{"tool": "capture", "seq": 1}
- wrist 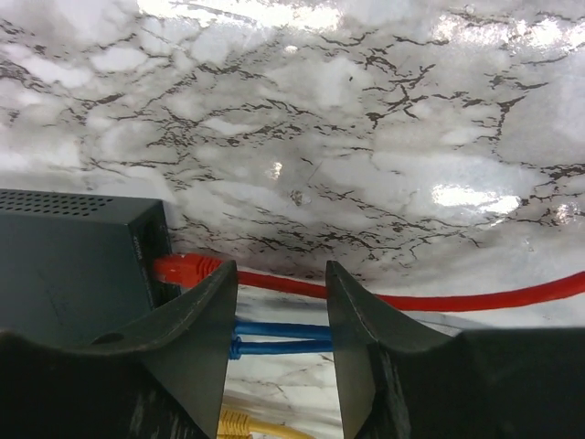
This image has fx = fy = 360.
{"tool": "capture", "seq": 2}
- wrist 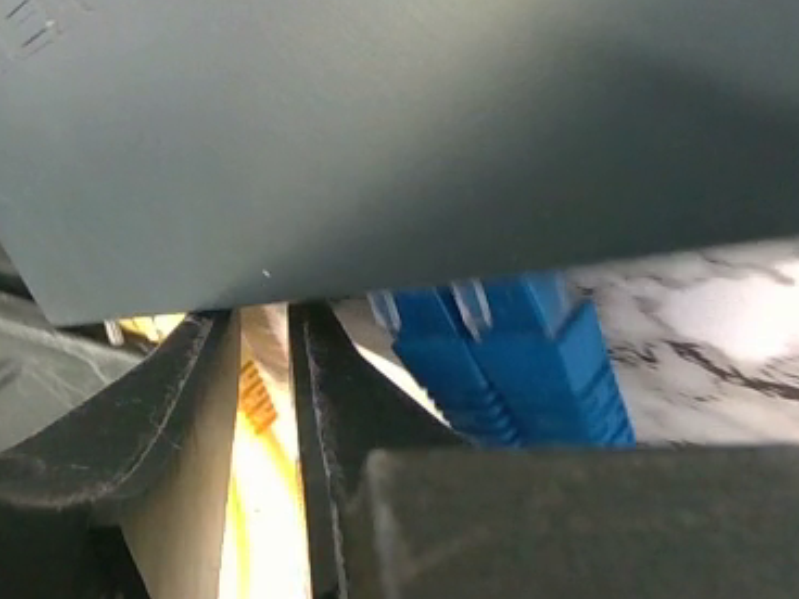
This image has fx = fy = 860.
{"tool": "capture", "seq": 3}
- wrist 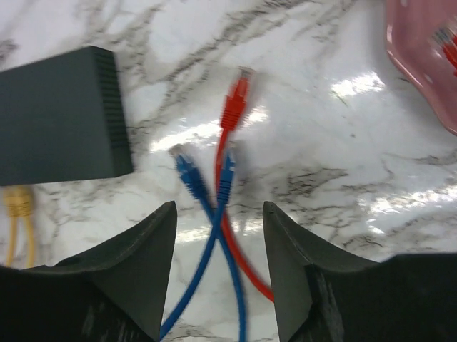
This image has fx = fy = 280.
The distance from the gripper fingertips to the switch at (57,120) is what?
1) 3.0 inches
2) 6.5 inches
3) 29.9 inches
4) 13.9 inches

2)

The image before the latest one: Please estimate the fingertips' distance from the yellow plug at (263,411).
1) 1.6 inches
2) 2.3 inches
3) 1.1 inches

1)

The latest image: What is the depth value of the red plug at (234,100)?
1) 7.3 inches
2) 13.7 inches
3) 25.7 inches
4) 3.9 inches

1)

